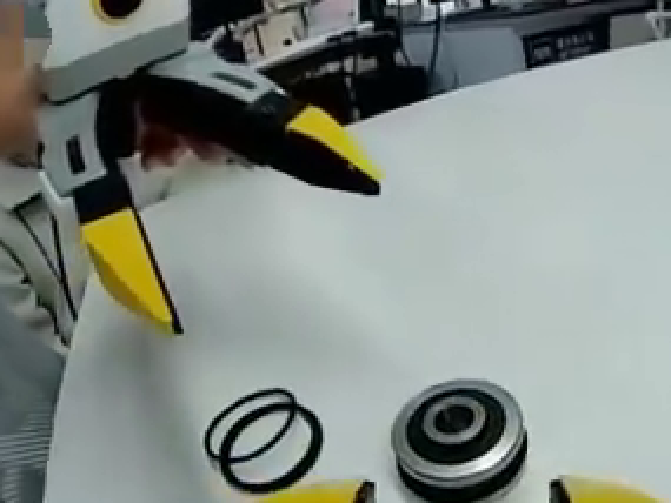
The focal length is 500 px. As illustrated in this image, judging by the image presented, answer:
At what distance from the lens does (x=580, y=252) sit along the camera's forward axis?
23.5 cm

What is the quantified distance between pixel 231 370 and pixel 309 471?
84 mm

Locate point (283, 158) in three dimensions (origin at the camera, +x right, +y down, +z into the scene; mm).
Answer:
(-23, -40, 212)

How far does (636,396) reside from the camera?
0.146 metres

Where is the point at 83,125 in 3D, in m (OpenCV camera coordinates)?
(-0.112, -0.053, 0.194)

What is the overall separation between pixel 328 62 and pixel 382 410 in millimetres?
650

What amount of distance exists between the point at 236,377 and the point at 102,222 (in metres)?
0.106

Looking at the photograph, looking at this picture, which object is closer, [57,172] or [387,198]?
[57,172]

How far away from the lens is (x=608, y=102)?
45.2 centimetres

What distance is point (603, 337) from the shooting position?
0.581 feet

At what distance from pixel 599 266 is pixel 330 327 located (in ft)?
0.448

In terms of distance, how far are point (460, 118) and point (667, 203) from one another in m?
0.312

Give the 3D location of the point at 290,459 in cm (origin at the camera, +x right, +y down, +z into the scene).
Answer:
(-1.9, 7.8, 17.7)

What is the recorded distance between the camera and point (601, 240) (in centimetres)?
23.8

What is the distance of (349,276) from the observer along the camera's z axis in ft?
0.942

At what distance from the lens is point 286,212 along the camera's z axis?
0.410 meters

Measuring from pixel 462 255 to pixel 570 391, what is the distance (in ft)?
0.396

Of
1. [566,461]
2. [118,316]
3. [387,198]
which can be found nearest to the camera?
[566,461]

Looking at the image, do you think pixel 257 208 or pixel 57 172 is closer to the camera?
pixel 57 172

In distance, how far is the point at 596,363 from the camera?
16.7cm

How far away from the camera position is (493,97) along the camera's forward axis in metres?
0.582

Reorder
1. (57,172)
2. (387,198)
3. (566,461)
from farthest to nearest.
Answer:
1. (387,198)
2. (57,172)
3. (566,461)

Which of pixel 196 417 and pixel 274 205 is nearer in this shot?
pixel 196 417
